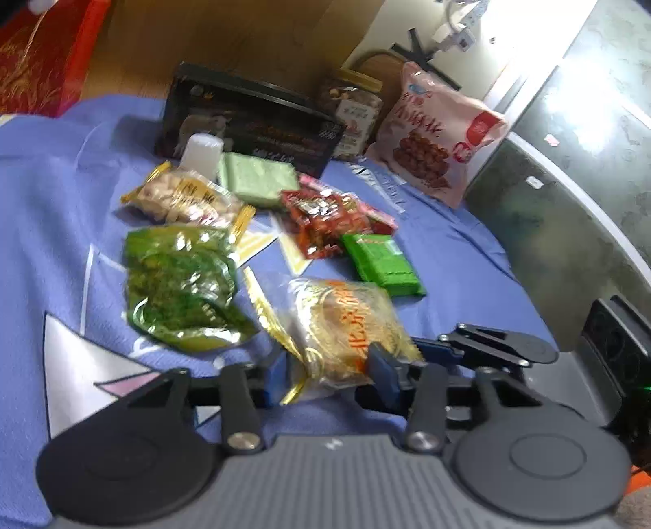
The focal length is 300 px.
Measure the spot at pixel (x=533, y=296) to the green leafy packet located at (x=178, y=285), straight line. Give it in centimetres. ~71.8 centimetres
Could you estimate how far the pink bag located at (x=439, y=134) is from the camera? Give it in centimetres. ~50.3 centimetres
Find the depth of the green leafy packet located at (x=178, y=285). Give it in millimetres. ~152 millimetres
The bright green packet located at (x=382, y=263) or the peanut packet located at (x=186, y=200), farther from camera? The bright green packet
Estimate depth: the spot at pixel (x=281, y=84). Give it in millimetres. ~444 millimetres
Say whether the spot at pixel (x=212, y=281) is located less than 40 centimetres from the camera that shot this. Yes
